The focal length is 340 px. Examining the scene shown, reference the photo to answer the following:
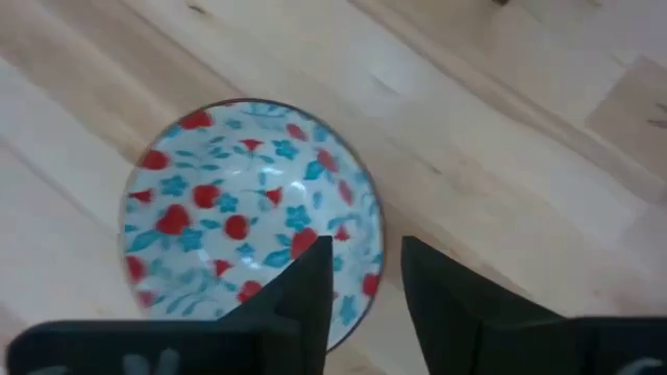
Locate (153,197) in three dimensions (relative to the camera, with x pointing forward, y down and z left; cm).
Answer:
(16.0, 0.4, 8.6)

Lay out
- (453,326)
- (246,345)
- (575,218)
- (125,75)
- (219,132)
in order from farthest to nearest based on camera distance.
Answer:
(125,75) → (575,218) → (219,132) → (453,326) → (246,345)

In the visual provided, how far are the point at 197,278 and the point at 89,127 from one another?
0.13 meters

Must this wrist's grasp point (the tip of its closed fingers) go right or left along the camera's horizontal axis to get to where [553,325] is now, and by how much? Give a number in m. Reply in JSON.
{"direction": "right", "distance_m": 0.017}

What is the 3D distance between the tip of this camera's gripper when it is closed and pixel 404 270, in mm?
16

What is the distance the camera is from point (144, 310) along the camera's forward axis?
0.504ft

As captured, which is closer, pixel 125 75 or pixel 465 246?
pixel 465 246

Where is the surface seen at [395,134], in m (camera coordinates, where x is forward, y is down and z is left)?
(0.189, -0.031, -0.034)

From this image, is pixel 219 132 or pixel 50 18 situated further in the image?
pixel 50 18

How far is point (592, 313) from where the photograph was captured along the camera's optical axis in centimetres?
17.9

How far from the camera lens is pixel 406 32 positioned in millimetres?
186

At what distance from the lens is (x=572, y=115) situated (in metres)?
0.18

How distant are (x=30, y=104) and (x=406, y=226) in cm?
25.6

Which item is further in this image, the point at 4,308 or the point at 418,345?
the point at 4,308

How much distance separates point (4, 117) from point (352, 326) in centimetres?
26.6

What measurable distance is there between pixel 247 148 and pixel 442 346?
0.14m

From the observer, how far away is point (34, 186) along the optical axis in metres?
0.22

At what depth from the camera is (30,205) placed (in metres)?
0.23

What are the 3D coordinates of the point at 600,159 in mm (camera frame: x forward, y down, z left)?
(175, -16, -139)

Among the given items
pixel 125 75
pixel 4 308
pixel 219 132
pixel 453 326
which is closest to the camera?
pixel 453 326

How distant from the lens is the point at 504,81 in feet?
0.59

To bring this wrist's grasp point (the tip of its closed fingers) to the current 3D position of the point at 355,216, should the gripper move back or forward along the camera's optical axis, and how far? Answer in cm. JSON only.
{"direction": "forward", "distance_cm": 5.1}

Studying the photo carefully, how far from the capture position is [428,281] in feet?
0.26

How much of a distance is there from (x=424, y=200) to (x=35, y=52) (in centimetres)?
26.6

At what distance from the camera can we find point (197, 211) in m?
0.18

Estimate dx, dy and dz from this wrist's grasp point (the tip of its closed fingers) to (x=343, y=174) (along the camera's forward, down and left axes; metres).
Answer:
(0.044, -0.025, 0.007)

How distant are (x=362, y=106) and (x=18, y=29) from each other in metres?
0.23
